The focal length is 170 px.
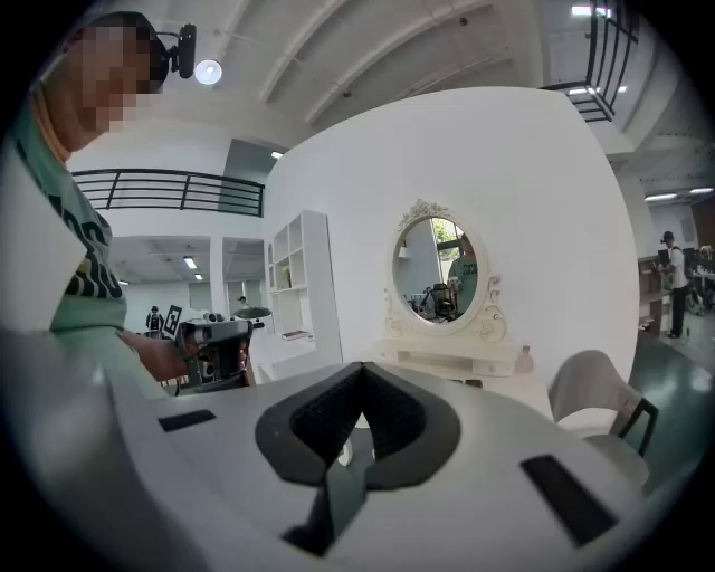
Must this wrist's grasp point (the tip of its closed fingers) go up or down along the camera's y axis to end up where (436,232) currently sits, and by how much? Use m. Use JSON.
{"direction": "up", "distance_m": 0.310}

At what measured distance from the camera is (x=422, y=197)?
85.2 cm

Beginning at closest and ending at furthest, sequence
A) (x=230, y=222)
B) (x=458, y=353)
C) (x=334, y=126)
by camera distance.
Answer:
(x=458, y=353), (x=334, y=126), (x=230, y=222)

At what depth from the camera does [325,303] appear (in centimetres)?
141.5

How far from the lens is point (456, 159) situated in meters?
0.69

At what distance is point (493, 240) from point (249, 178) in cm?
542.8

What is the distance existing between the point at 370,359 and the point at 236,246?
12.485ft

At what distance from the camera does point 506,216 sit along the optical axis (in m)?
0.57

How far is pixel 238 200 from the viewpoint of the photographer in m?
3.42

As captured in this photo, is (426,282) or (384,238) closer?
(426,282)

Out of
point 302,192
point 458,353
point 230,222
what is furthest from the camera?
point 230,222

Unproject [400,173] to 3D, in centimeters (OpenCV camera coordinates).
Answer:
(26.6, -67.2, 94.4)

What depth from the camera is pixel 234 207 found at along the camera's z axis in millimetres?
3320

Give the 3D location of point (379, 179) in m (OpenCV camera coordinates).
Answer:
(0.146, -0.707, 1.073)

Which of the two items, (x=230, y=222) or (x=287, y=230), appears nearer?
(x=287, y=230)

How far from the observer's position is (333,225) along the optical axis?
4.860ft

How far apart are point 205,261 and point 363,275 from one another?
3581mm

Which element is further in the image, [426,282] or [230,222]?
[230,222]

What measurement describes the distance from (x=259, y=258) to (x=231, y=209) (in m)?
1.42

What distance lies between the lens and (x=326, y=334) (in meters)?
1.36

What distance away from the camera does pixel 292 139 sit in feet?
13.19

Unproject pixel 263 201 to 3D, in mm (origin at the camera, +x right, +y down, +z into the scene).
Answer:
(-2395, -1967, 3667)

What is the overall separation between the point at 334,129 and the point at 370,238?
1.47 meters

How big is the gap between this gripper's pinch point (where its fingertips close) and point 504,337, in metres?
0.83

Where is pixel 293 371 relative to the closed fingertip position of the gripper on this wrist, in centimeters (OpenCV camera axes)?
(-47.3, 62.2, 99.6)

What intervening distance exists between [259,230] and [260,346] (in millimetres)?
2943

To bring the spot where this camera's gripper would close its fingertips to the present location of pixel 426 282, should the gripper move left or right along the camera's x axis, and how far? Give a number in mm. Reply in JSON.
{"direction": "right", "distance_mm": 391}
